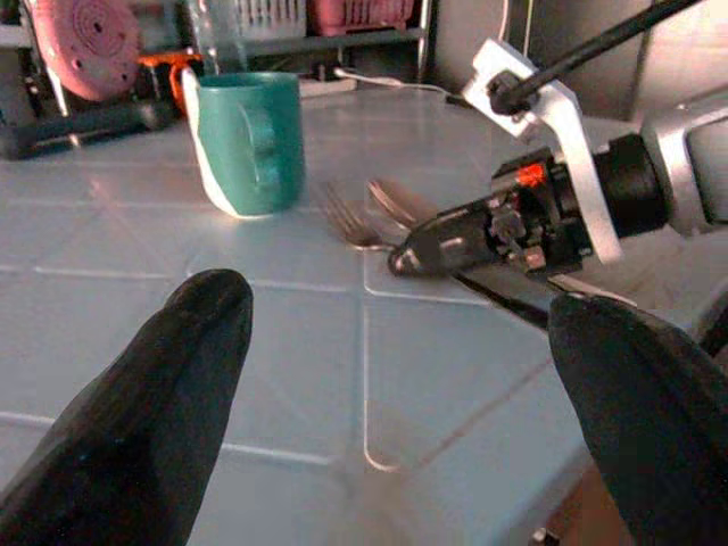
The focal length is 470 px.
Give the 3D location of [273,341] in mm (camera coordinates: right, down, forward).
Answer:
(-44, 34, 217)

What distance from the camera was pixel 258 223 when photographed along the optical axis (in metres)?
0.33

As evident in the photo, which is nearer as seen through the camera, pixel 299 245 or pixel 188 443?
pixel 188 443

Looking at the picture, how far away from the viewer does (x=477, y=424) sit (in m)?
0.17

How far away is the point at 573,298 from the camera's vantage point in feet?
0.32

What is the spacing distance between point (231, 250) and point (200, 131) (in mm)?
82

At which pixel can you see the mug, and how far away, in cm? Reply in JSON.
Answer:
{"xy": [245, 141], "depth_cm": 29.4}

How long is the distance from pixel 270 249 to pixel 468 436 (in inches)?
6.95

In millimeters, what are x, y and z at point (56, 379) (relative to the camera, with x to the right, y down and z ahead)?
(-136, 48, 200)

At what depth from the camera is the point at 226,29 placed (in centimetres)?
64.2

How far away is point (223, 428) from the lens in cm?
8.5

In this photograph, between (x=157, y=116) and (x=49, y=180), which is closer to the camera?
(x=49, y=180)

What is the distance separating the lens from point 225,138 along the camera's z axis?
0.29 m

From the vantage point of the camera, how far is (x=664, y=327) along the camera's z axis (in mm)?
76

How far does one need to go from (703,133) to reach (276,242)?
0.757 ft

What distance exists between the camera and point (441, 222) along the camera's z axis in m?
0.23

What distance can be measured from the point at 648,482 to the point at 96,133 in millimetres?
642

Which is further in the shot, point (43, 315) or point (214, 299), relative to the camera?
point (43, 315)
